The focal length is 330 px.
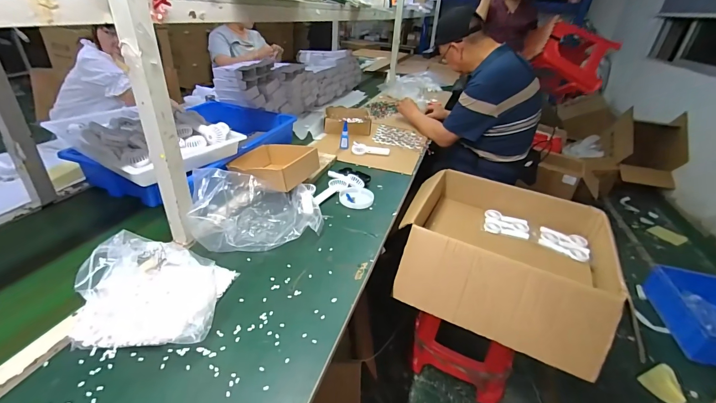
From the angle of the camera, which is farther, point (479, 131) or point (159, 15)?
point (479, 131)

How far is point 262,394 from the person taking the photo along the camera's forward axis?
49.0 centimetres

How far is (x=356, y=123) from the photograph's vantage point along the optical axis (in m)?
1.527

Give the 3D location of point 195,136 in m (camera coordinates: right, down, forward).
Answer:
(-0.452, -0.182, 0.925)

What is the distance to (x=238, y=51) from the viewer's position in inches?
88.56

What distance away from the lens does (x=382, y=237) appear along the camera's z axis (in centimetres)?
83.9

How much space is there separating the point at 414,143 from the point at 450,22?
53.5 cm

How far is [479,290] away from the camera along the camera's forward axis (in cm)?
88.3

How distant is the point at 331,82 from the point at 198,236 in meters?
1.549

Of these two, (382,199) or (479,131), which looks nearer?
(382,199)

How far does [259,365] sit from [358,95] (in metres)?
1.908

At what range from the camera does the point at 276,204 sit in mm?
931

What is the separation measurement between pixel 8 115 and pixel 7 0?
1.675 ft

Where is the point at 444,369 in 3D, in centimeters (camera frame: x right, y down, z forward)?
(33.3, 64.3, 128.6)

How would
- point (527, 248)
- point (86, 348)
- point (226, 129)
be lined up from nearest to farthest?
1. point (86, 348)
2. point (226, 129)
3. point (527, 248)

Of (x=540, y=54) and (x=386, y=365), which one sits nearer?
(x=386, y=365)

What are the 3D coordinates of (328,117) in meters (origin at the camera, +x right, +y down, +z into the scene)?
(-0.134, -0.382, 1.501)

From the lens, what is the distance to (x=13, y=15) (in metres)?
0.426

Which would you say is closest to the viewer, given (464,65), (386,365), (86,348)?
(86,348)

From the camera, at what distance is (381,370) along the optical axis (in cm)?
128.3

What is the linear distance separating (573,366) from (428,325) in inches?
21.27

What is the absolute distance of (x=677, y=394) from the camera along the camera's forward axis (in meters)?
1.370

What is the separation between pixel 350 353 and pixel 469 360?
17.24 inches
